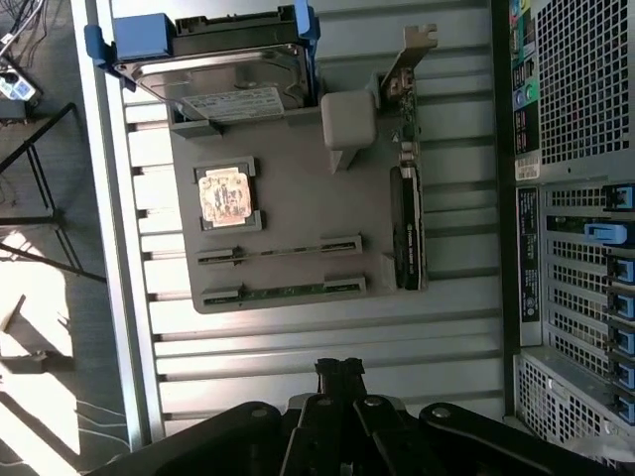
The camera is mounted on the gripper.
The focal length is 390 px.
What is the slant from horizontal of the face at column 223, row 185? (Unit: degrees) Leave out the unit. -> 1
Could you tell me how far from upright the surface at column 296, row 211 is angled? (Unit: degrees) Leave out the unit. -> 89
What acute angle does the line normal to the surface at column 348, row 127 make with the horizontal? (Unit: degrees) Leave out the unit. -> 86
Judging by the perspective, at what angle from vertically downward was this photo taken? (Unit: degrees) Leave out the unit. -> 5
